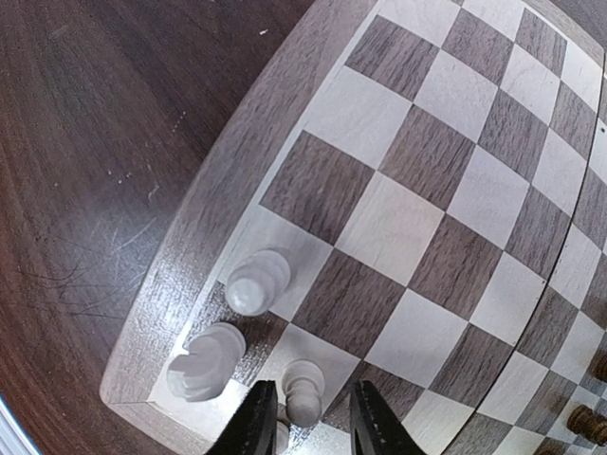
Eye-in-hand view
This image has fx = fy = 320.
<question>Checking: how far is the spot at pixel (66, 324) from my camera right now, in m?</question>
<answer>That's 0.133 metres.</answer>
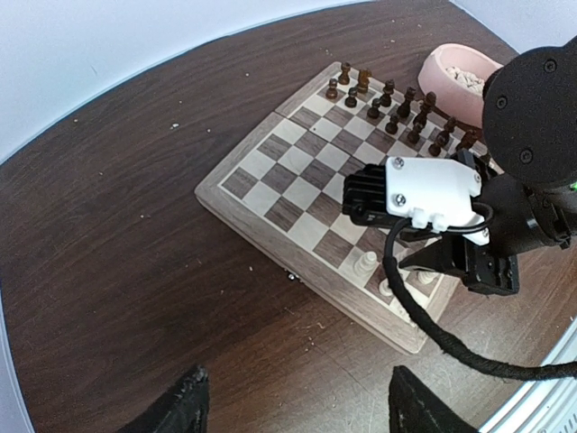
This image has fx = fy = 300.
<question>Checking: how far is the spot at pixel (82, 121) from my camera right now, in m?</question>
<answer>That's 0.410 metres.</answer>
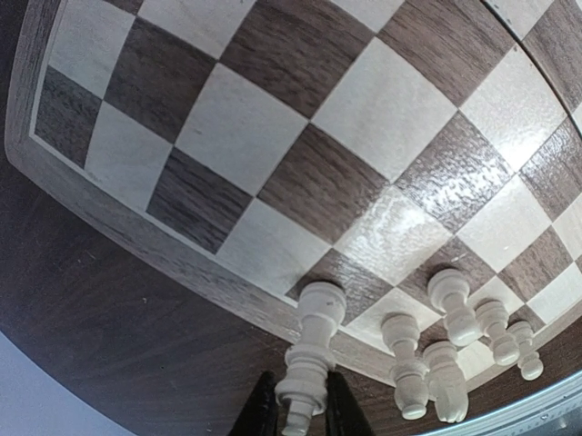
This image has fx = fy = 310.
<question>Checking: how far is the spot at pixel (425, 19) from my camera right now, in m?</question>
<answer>That's 0.062 metres.</answer>
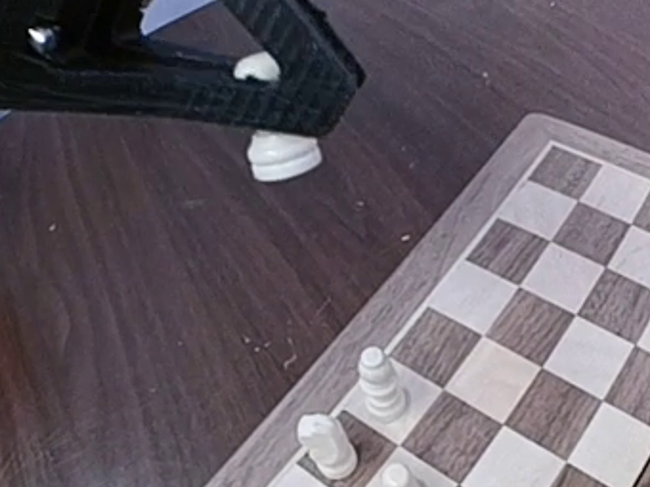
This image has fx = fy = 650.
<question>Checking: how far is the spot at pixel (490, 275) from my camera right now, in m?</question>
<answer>That's 0.293 metres.</answer>
